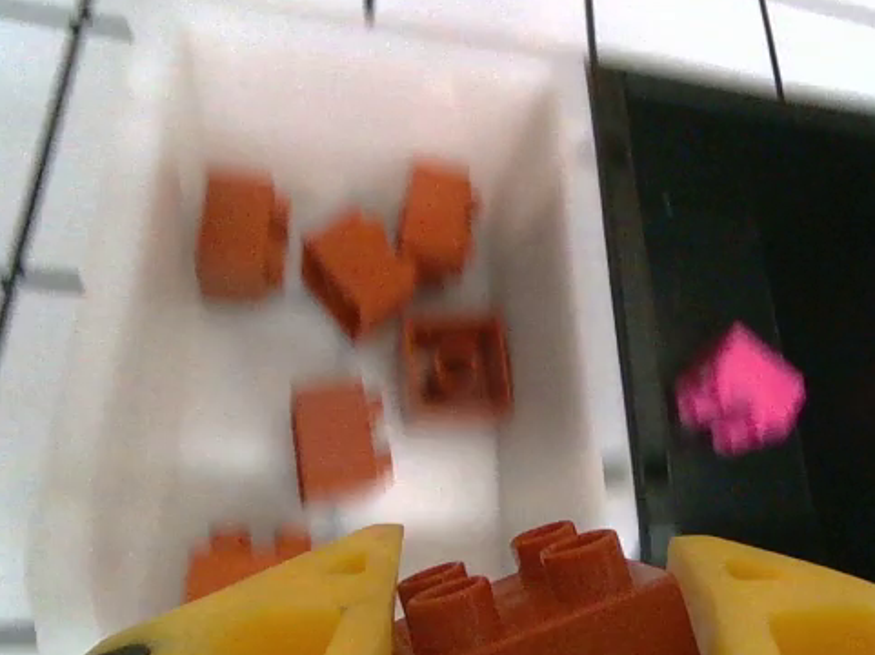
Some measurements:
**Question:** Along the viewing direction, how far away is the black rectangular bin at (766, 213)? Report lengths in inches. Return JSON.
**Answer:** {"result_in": 11.2}

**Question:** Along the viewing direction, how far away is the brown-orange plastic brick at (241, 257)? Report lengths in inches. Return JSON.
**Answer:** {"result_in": 8.1}

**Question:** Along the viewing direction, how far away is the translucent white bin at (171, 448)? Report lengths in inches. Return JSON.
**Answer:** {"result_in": 8.0}

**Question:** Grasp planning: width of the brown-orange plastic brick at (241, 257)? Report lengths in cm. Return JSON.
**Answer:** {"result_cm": 2.5}

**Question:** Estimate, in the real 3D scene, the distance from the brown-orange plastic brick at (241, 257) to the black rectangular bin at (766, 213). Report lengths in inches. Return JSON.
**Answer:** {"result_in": 7.7}

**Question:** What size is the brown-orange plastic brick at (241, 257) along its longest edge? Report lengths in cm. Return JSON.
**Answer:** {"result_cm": 3.7}

